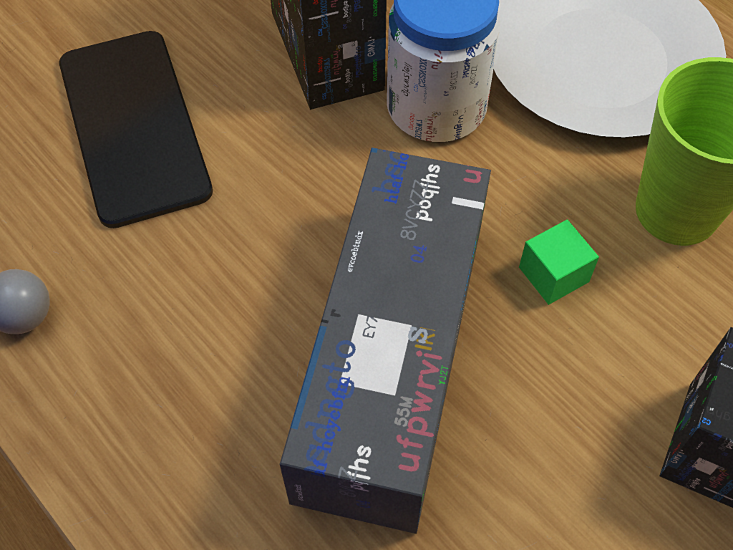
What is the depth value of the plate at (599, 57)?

711 mm

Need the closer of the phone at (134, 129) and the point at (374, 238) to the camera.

the point at (374, 238)

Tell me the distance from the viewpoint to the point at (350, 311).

532 mm

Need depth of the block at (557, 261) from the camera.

591 mm

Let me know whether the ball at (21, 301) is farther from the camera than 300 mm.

yep

